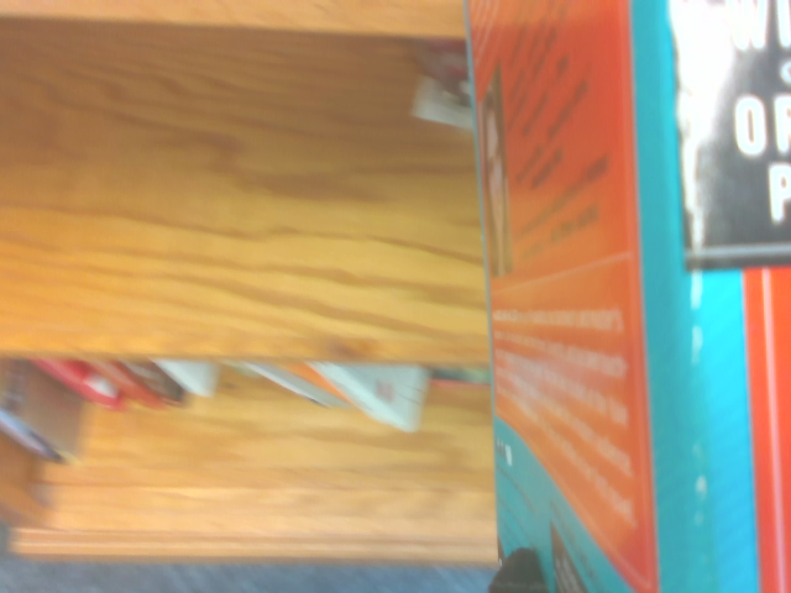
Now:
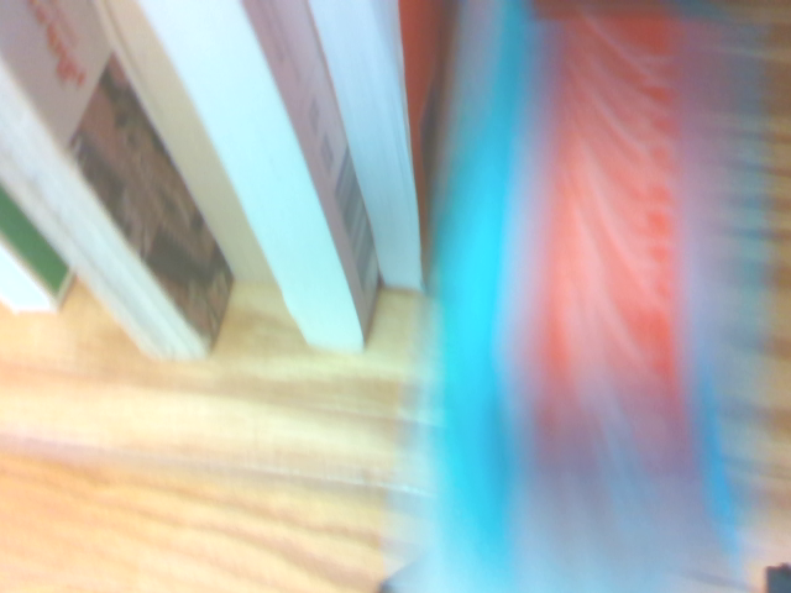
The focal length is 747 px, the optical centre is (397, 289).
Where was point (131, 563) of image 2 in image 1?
[94, 304]
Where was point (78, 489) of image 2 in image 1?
[36, 255]
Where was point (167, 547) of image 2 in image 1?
[124, 290]
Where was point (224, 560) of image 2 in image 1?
[175, 295]
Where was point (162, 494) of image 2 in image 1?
[113, 252]
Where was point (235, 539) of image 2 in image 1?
[182, 279]
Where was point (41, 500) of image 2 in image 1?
[4, 266]
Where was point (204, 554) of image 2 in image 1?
[157, 292]
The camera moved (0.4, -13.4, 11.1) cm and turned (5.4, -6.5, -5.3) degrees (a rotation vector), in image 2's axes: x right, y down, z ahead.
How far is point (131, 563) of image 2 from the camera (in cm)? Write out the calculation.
Same point in image 1: (94, 304)
Lens distortion: small
Corrected for the turn = (94, 304) rotated by (-5.4, 6.5, 5.3) degrees = (184, 349)
Shift in y = 349 − 563 = -214 px
Pixels from centre = 349 − 289 = 60 px
Depth = (focal length × move down − pixels from centre × move ahead) ÷ shift = (747 × (-13.4) − 60 × 11.1) ÷ (-214) = (-10009.8 − 666) ÷ (-214) = -10675.8 ÷ (-214) = 49.9 cm
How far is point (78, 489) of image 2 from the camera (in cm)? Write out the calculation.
Same point in image 1: (36, 255)
Lens distortion: small
Corrected for the turn = (36, 255) rotated by (-5.4, 6.5, 5.3) degrees = (137, 298)
Shift in y = 298 − 489 = -191 px
Pixels from centre = 298 − 289 = 9 px
Depth = (focal length × move down − pixels from centre × move ahead) ÷ shift = (747 × (-13.4) − 9 × 11.1) ÷ (-191) = (-10009.8 − 99.9) ÷ (-191) = -10109.7 ÷ (-191) = 52.9 cm
